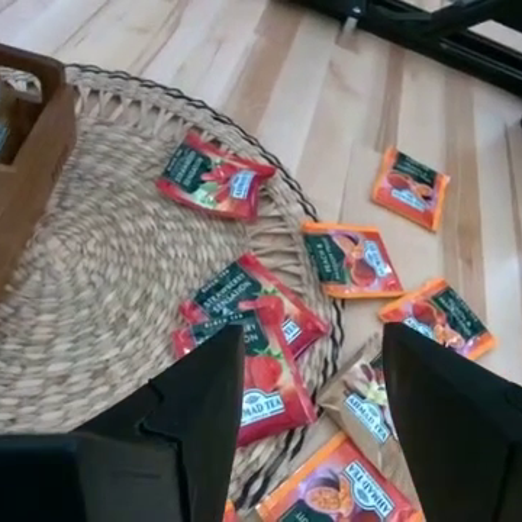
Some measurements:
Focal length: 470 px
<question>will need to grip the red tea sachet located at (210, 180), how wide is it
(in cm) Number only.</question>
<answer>7.0</answer>
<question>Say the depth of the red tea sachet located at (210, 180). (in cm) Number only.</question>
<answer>34.9</answer>
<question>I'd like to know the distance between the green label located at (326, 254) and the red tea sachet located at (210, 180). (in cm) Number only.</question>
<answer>10.2</answer>
